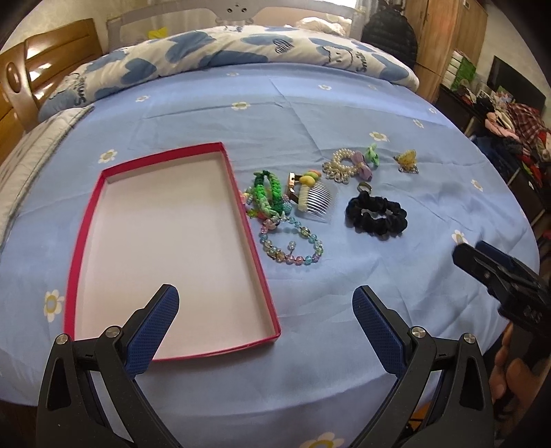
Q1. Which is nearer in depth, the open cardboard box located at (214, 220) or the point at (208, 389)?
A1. I can't answer that: there isn't an open cardboard box in the photo.

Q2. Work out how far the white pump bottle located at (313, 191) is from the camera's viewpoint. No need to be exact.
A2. I can't spot any white pump bottle.

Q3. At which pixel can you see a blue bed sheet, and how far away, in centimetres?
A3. (310, 113), 44 centimetres

